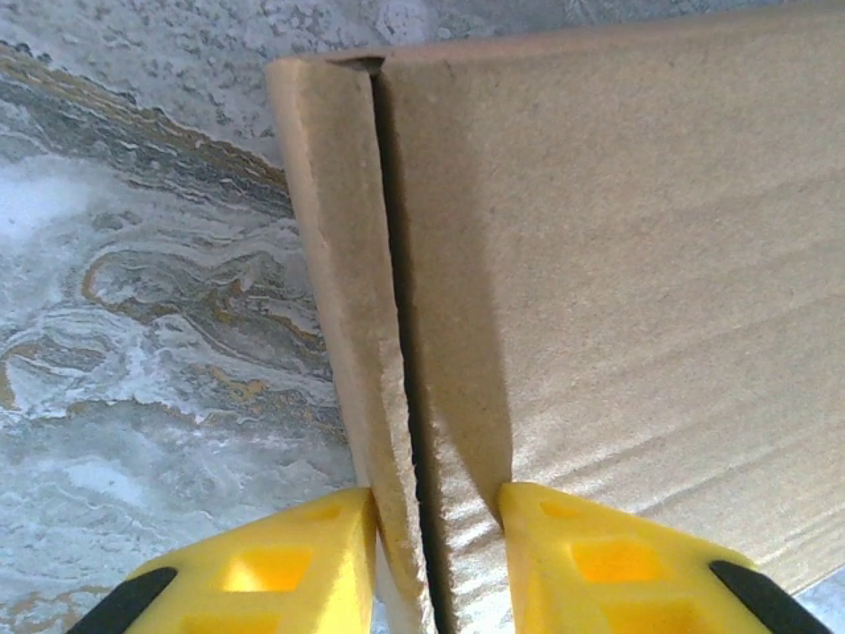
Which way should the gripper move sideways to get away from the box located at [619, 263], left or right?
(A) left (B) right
A
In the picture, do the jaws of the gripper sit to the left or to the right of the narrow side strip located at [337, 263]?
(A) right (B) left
A
